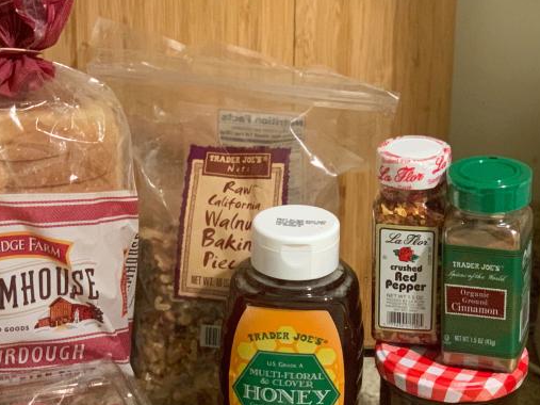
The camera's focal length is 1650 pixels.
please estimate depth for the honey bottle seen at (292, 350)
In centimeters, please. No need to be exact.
approximately 88 cm
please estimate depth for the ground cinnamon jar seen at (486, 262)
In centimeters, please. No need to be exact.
approximately 84 cm
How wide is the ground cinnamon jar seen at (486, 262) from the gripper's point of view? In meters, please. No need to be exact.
approximately 0.04 m
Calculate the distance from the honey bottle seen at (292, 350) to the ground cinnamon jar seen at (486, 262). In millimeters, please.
approximately 113 mm
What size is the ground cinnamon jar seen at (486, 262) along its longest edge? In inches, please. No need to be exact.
approximately 4 in
